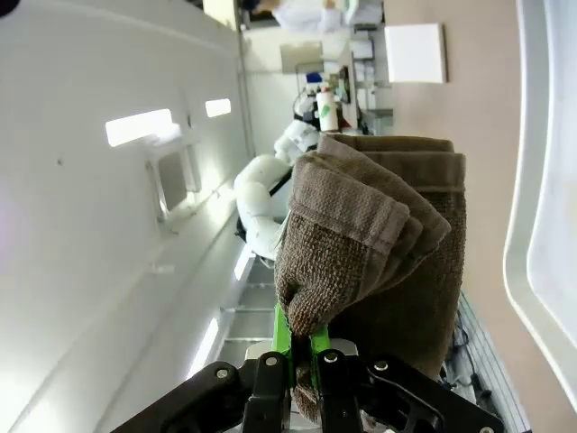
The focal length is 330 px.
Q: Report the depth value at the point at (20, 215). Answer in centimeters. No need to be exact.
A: 137
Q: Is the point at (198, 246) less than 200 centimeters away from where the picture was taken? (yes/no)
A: no
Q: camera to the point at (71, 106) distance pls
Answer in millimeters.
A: 1756
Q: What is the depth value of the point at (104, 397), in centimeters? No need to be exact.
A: 182
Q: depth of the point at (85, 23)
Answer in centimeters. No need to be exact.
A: 175
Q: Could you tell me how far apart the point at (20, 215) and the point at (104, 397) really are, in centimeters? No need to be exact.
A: 135
